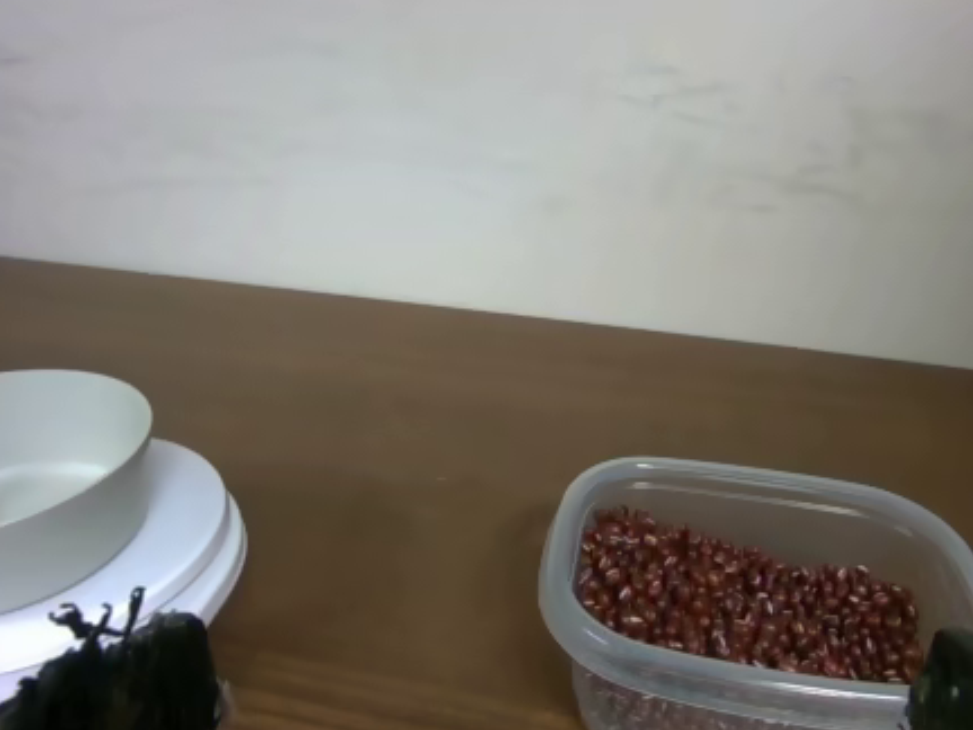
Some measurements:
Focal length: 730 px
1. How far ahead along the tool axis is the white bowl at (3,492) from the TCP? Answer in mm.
196 mm.
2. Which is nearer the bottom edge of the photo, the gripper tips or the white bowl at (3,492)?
The gripper tips.
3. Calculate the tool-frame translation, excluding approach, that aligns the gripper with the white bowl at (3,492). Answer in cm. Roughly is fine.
25 cm left, 10 cm down.
